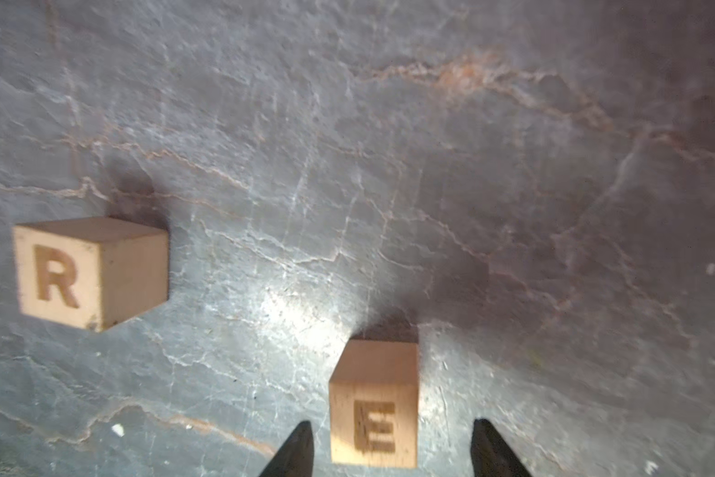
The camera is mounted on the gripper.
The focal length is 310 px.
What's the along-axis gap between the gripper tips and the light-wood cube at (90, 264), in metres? 0.030 m or so.
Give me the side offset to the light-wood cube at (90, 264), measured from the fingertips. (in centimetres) Estimate: 10.3 cm left.
